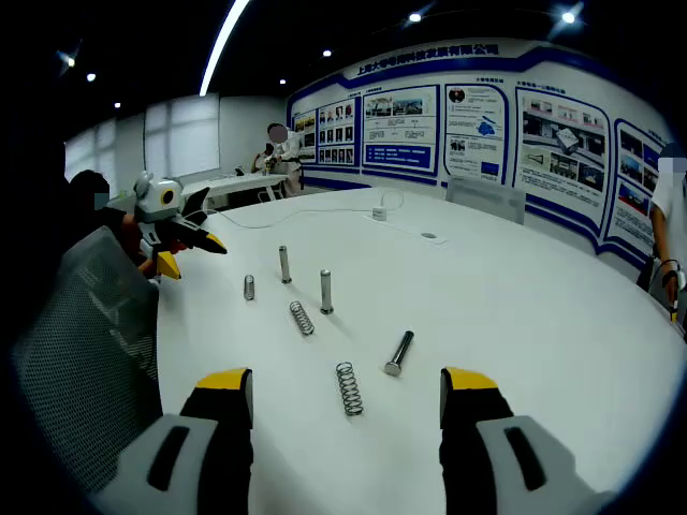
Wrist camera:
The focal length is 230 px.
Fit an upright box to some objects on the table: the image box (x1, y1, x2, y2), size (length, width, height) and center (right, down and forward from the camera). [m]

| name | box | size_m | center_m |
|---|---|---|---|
| metal pin | [384, 330, 414, 377] | [0.053, 0.016, 0.015] | [0.059, 0.097, 0.208] |

